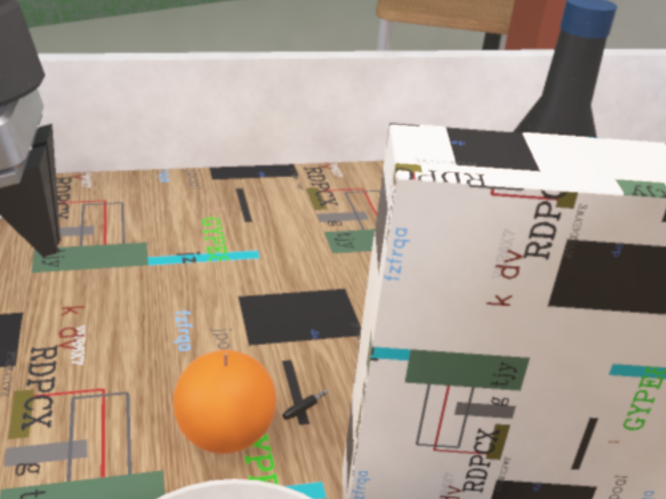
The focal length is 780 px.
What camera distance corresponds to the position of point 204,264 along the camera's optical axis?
732 millimetres

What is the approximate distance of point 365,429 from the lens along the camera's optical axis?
1.444 ft

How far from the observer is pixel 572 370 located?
415mm

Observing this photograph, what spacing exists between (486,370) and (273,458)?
0.198 m

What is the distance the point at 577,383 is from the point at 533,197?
0.394 ft

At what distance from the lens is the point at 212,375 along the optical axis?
0.518 m

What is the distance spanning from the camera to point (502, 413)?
1.420ft

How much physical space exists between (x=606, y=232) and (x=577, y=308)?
0.148 ft

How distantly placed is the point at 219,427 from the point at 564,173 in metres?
0.276

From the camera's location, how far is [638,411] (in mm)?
432

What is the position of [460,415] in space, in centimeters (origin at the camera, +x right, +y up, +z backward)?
(7.0, -9.1, -43.4)

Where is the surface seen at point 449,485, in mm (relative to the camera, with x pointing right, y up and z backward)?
(68, -138, -466)

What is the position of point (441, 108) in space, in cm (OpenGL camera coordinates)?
(12.8, 16.6, -92.0)

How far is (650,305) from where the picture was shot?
1.284 feet

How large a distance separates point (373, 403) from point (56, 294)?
0.363m

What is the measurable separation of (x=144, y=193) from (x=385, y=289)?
1.656 feet

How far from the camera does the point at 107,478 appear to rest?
521mm

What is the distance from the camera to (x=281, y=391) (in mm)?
603
